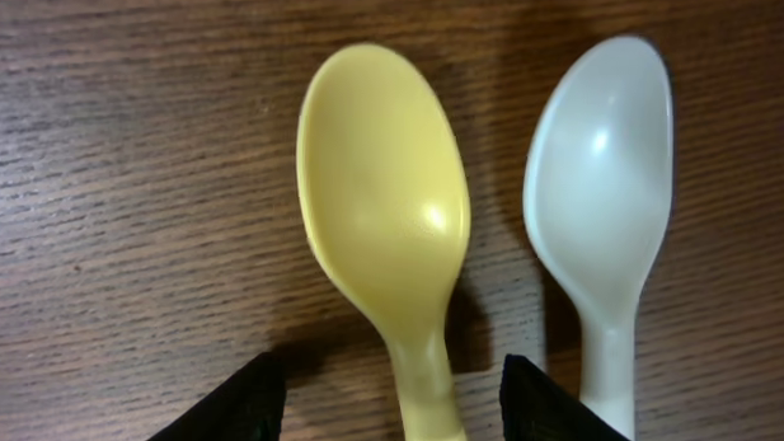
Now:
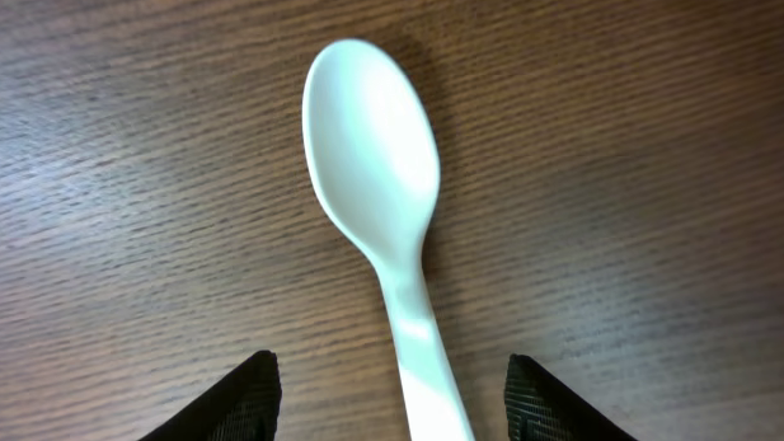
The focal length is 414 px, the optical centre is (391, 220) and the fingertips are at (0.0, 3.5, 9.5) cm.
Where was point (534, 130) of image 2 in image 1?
[754, 166]
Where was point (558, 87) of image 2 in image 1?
out of view
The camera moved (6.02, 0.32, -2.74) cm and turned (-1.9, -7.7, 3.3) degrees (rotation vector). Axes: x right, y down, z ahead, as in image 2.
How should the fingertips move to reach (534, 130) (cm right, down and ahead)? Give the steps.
Match in image 1: (754, 166)
Lens distortion: small
Without the rotation = (754, 166) rotated by (1.9, 7.7, -3.3) degrees = (864, 117)
Disparity in x = 864 - 534 = 330 px
Pixels from centre = 864 - 391 = 473 px
Depth = (focal length · move right - pixels from centre · move ahead) / disparity = (414 · 6.02 - 473 · (-2.74)) / 330 = (2492.28 - (-1296.02)) / 330 = 3788.3 / 330 = 11.5 cm
Right of the camera = (x - centre x) · depth / focal length = (534 - 391) · 11.5 / 414 = 4.0 cm
Down from the camera = (y - centre y) · depth / focal length = (130 - 220) · 11.5 / 414 = -2.5 cm
Offset = (right, down, depth) - fingertips = (4.0, -2.5, 11.5) - (0.0, 3.5, 9.5) = (4.0, -6.0, 2.0) cm
Would closing now pinch that exact spot? no
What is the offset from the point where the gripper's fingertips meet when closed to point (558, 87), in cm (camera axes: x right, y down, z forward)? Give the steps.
Match in image 1: out of view, so can't triangulate
Depth ≈ 11.0 cm
Right of the camera = (x - centre x) · depth / focal length = (558 - 391) · 11.0 / 414 = 4.4 cm
Down from the camera = (y - centre y) · depth / focal length = (87 - 220) · 11.0 / 414 = -3.5 cm
Offset = (right, down, depth) - fingertips = (4.4, -3.5, 11.0) - (0.0, 3.5, 9.5) = (4.4, -7.0, 1.5) cm
Would closing now pinch that exact spot? no
